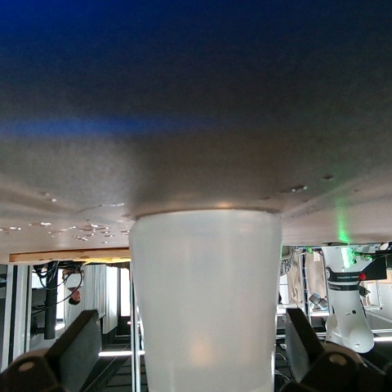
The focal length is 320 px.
How far away is the bottle at 205,303 from the hand's fingertips? Reply in plain English.
The bottle at 205,303 is located 52 mm from the end effector's fingertips.

